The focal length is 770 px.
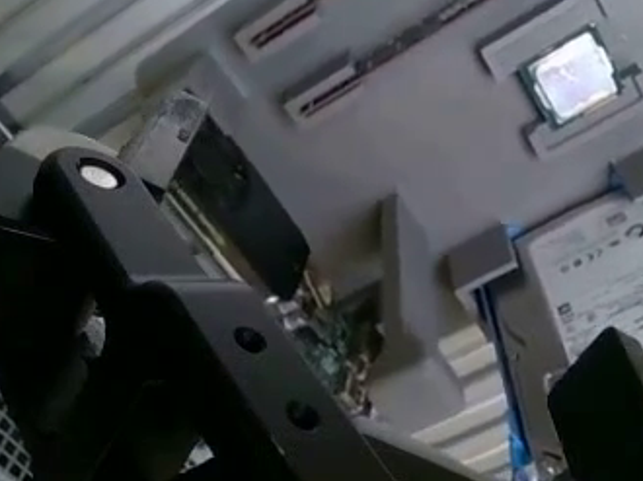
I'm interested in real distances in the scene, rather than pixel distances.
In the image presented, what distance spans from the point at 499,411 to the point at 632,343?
336 mm

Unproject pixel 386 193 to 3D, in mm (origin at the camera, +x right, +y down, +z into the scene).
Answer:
(33, -23, 382)

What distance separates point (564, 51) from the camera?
12.99 inches

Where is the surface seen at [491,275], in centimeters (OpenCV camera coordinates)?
(8.1, 1.7, 36.1)

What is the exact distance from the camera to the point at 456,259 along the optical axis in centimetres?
38.5

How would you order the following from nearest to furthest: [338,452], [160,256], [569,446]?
[338,452] < [160,256] < [569,446]

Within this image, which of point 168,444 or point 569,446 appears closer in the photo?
point 168,444

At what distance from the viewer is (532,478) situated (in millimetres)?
280

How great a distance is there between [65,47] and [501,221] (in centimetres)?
22.4

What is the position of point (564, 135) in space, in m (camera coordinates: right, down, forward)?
(0.113, -0.049, 0.353)

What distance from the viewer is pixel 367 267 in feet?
1.334

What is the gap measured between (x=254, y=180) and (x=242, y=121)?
0.033 m

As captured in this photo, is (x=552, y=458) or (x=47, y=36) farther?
(x=47, y=36)

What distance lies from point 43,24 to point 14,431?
0.179 metres

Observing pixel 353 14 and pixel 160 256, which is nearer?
pixel 160 256

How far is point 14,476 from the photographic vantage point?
0.287 meters

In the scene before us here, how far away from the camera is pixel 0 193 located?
0.098 metres

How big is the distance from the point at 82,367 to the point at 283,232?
25.8 centimetres

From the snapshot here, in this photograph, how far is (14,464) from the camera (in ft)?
0.947

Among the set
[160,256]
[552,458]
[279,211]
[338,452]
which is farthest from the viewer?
[279,211]

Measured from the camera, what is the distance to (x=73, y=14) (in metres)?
0.353

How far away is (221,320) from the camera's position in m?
0.081

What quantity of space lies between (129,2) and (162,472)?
296 mm
